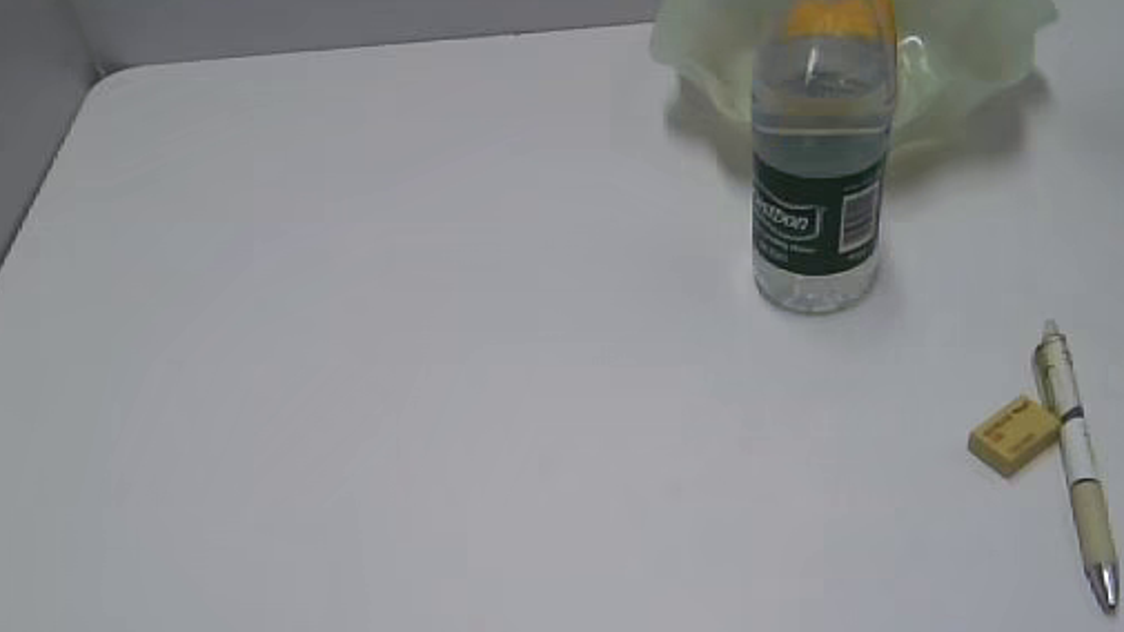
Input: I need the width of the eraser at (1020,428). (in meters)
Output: 0.022
